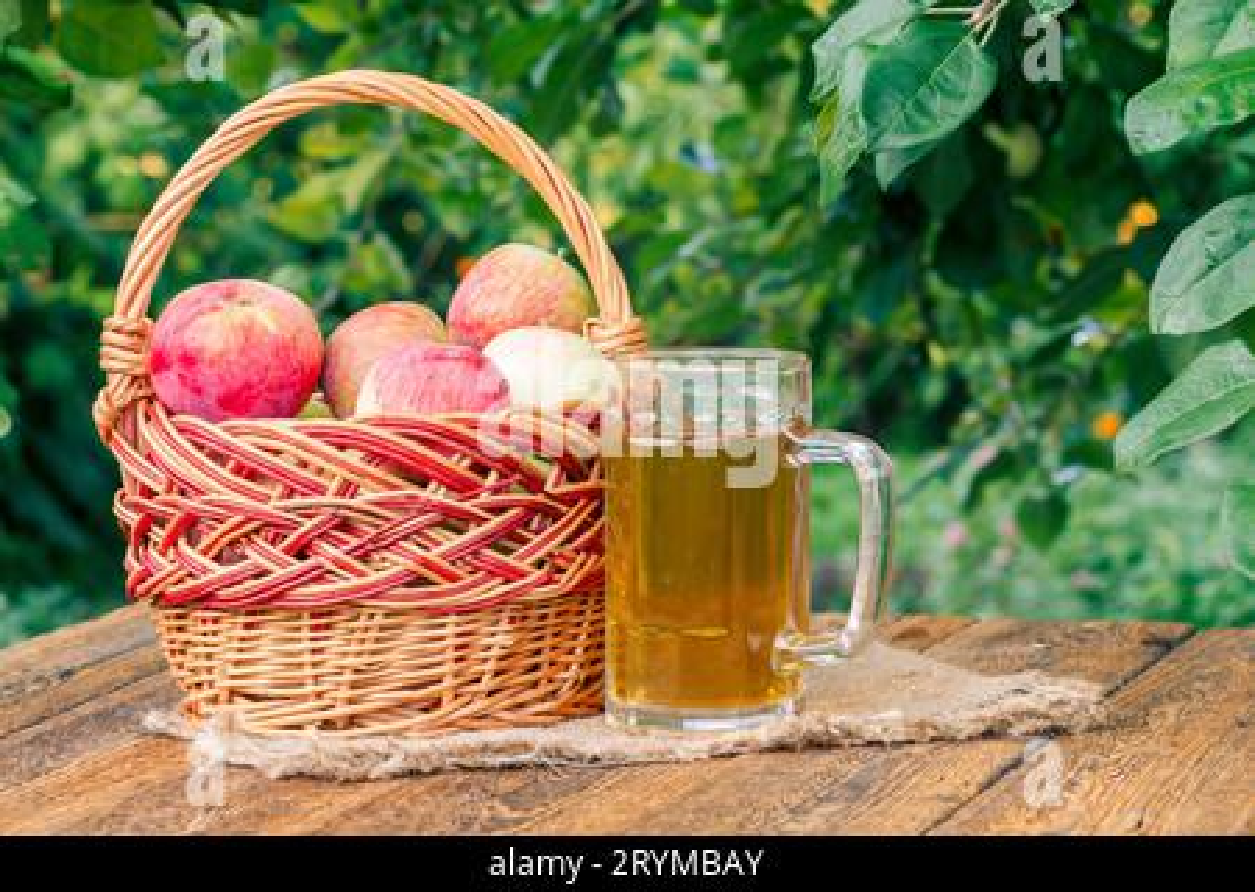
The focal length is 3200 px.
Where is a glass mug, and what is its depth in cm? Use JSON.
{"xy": [723, 539], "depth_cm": 132.1}
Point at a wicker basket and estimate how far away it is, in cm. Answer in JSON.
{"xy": [363, 505], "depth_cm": 130.6}
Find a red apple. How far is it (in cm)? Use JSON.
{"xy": [235, 352], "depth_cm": 135.7}
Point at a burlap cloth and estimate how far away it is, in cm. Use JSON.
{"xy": [832, 720], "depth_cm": 134.6}
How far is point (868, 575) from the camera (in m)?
1.33
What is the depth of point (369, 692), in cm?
133.3
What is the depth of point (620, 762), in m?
1.32
